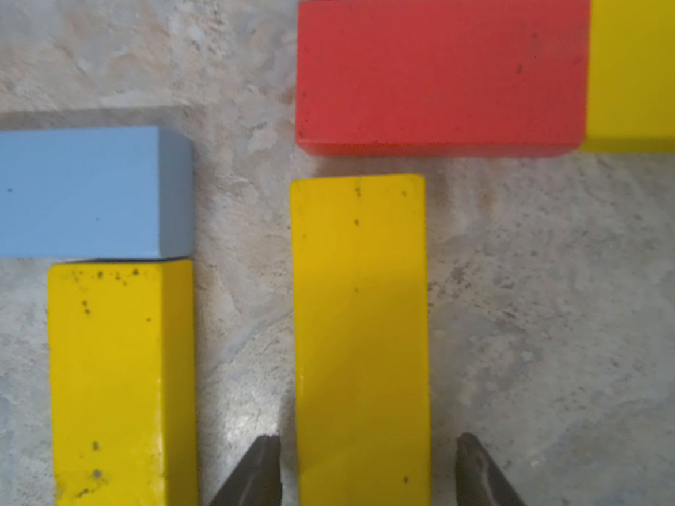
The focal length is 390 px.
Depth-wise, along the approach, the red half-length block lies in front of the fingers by one inch.
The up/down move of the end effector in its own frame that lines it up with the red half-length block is three inches up.
